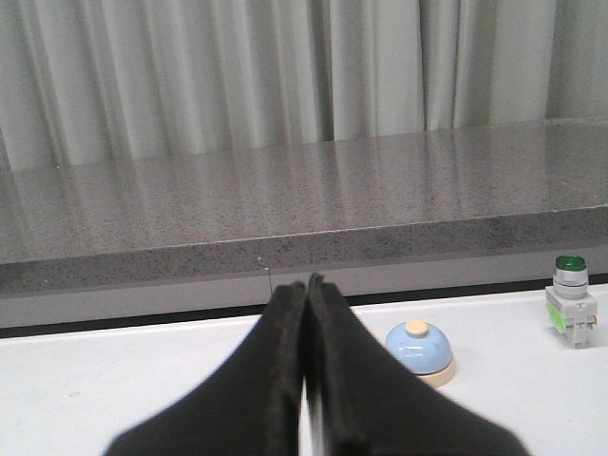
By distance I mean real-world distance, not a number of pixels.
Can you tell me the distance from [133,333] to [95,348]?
39 mm

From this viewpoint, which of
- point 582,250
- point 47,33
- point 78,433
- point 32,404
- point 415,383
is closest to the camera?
point 415,383

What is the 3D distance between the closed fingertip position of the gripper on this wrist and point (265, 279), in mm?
411

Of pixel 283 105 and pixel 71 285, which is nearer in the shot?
pixel 71 285

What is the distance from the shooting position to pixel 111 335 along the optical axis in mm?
518

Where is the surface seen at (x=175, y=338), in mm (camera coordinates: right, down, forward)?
(-138, 138, 501)

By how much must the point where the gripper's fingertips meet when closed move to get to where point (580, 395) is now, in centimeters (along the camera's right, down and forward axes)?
(21.7, 11.4, 25.5)

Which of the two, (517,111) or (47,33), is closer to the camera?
(47,33)

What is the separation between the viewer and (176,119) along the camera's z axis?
1.013m

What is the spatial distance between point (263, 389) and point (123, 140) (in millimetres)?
1068

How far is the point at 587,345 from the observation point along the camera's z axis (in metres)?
0.428

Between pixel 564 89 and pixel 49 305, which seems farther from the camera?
pixel 564 89

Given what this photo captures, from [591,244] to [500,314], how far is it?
0.128 metres

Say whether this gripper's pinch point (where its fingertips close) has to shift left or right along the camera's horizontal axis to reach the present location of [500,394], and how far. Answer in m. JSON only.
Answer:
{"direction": "right", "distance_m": 0.158}

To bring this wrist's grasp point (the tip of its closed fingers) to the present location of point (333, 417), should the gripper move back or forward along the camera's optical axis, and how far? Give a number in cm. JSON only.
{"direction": "back", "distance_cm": 5.6}

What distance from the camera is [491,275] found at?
0.521 meters

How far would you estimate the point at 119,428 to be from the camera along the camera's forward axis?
0.382 metres

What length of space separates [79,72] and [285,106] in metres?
0.436

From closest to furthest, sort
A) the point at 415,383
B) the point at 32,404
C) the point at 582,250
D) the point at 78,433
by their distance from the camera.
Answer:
the point at 415,383
the point at 78,433
the point at 32,404
the point at 582,250

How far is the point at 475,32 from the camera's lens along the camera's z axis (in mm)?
977

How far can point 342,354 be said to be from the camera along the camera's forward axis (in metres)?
0.079

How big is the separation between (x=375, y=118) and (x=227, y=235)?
1.987ft

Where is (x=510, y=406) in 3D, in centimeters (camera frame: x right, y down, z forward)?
(16.0, 15.4, 36.9)

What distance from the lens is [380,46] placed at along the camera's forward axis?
970 millimetres

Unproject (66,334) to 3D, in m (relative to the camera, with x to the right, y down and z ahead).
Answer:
(-0.266, 0.141, 0.528)

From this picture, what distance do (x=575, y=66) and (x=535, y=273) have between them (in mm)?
738

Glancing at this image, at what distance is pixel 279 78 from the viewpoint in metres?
1.007
